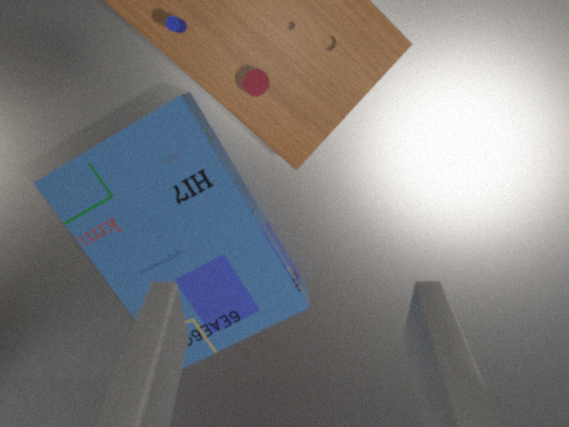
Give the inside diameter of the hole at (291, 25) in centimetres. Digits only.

0.5

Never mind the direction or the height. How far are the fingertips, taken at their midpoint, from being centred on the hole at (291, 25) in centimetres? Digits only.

7.8

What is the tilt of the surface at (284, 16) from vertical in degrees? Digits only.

90

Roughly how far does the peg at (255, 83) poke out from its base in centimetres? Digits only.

0.9

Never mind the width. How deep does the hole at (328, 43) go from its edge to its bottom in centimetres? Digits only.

0.4

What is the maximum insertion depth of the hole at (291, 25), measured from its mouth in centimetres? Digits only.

0.5

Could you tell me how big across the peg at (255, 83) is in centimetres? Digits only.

1.6

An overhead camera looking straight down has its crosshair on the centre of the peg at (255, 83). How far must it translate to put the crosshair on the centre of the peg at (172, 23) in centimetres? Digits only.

5.6

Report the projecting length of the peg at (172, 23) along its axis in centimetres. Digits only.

1.8

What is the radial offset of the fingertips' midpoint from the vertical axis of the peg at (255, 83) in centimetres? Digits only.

5.0

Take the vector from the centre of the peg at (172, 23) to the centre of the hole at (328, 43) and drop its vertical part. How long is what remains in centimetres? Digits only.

9.0

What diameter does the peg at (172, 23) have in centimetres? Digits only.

0.8

